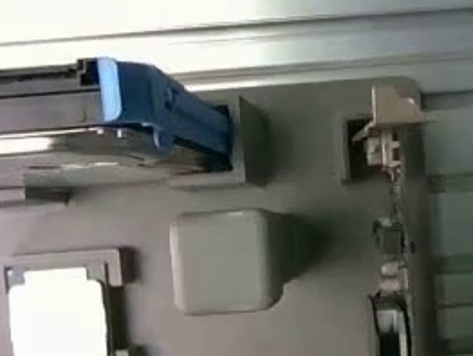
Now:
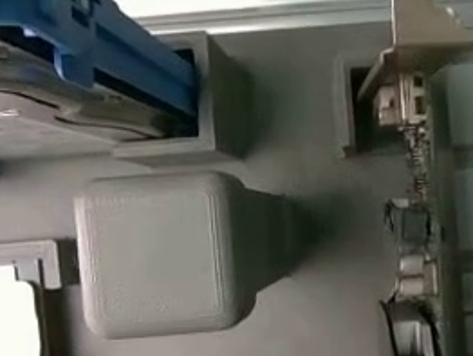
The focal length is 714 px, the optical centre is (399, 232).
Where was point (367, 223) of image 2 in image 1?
[360, 234]
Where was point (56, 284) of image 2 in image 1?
[119, 282]
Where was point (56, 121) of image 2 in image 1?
[137, 166]
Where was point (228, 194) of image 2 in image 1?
[268, 224]
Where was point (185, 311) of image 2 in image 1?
[240, 297]
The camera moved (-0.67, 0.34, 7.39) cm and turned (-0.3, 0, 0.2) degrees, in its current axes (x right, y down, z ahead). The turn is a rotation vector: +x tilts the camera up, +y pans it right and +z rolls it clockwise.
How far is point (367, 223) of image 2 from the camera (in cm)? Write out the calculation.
Same point in image 1: (360, 234)
Lens distortion: small
With the camera's turn undone = (360, 234) rotated by (0.3, 0, -0.2) degrees = (360, 230)
Shift in x = 360 − 367 = -7 px, too small to triangulate
Estimated depth ≈ 26.5 cm
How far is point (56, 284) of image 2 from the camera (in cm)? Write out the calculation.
Same point in image 1: (119, 282)
Lens distortion: small
With the camera's turn undone = (119, 282) rotated by (0.3, 0, -0.2) degrees = (119, 279)
Shift in x = 119 − 56 = 63 px
Pixels from centre = 119 − 399 = -280 px
Depth = (focal length × move right − pixels from centre × move ahead) / shift = (714 × (-0.67) − (-280) × 7.39) / 63 = (-478.38 − (-2069.2)) / 63 = 1590.82 / 63 = 25.3 cm
